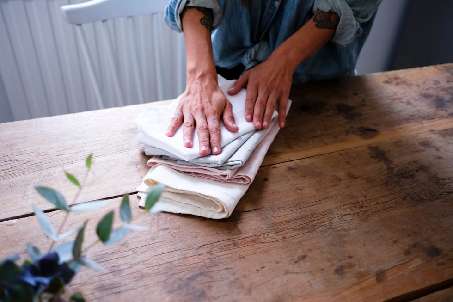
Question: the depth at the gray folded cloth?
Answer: approx. 46.0 in

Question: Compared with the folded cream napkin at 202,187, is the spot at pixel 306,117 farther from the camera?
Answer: yes

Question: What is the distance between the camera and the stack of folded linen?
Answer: approx. 45.6 in

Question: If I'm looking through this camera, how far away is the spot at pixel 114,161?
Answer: approx. 48.5 in

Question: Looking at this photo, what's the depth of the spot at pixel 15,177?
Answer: approx. 46.1 in

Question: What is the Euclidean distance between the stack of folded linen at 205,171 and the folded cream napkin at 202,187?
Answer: approx. 1.6 in

